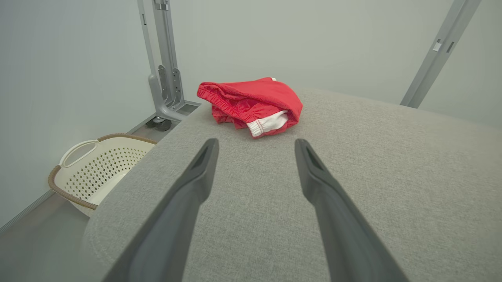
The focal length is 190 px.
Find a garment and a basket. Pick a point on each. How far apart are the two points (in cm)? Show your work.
Garment: pixel (251, 103), depth: about 30.4 cm
Basket: pixel (97, 168), depth: about 60.0 cm
Offset across the image: about 51.8 cm
Depth offset = 60.0 - 30.4 = 29.6 cm
Straight-line distance = sqrt(offset across the image^2 + depth offset^2) = sqrt(51.8^2 + 29.6^2) = 59.7 cm
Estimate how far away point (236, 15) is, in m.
0.70
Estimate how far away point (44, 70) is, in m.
0.43
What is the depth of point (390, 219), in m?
0.20
